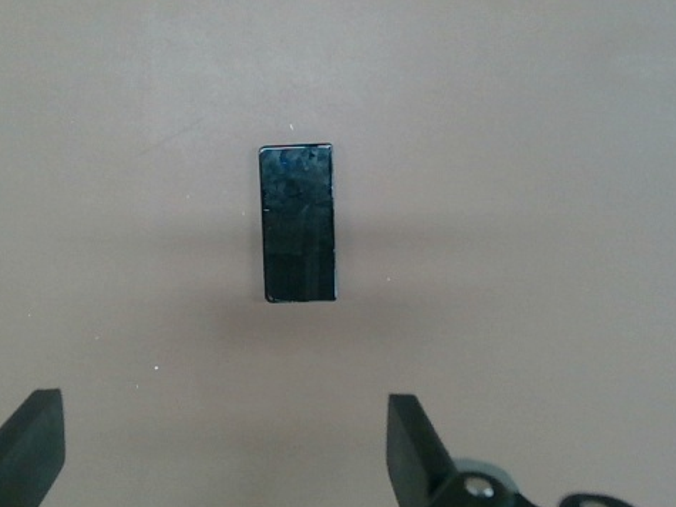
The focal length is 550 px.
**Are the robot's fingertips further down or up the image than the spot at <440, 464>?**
up

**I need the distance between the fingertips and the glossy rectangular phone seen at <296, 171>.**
approx 38.7 cm

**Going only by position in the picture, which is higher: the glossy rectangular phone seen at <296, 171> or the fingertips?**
the glossy rectangular phone seen at <296, 171>

